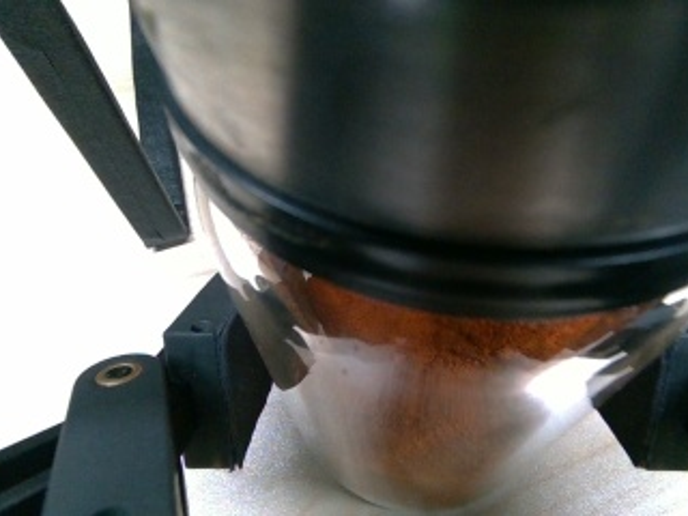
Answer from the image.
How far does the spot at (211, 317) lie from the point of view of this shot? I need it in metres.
0.08 m
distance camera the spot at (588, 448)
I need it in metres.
0.15 m
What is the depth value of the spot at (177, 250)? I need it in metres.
0.21 m
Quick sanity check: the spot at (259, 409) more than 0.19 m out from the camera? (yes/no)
no
